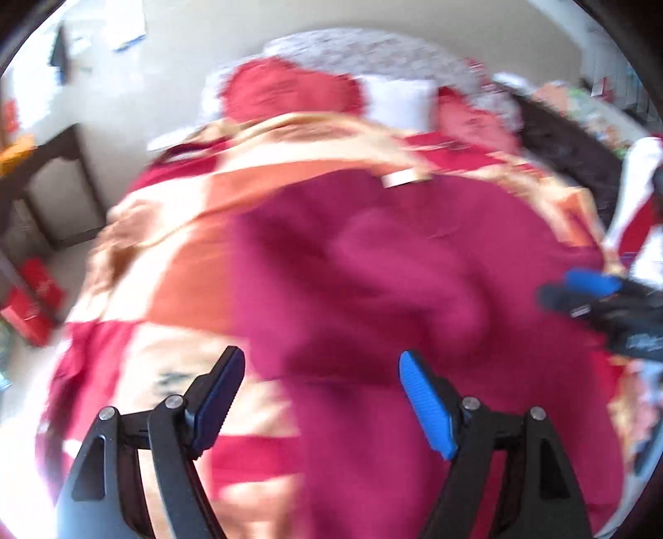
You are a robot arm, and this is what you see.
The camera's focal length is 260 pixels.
I want to know how far the spot at pixel 377,413 is from the spot at pixel 206,380. Answer in cm. Just the number.
Answer:
11.5
I'd like the distance from the camera to the spot at pixel 157,329. Answer in cm. Just the number.
Answer:
17.9
Distance, the spot at pixel 350,362 to the spot at pixel 280,422 (cm)? Just the number.
Answer:
6.4
